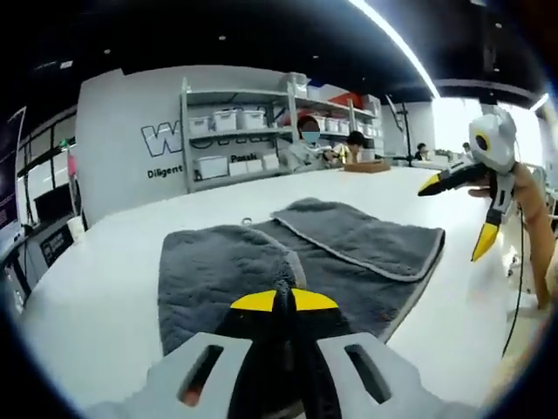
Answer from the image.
**Question:** Tell which is farther away: point (125, 231) or point (203, 195).
**Answer:** Point (203, 195).

**Question:** Which one is less deep in the scene, point (411, 120) or point (278, 160)?
**Answer:** Point (278, 160).

**Question:** What distance separates point (176, 295) from the camera?
**Answer:** 17 cm.

**Question:** Camera distance of point (146, 95)?
**Answer:** 171 cm.

**Question:** From this vantage point, how far off is point (310, 231)?
**Answer:** 31 cm.

**Question:** How far is it from point (203, 195) over to point (278, 160)?
**Answer:** 215 cm.

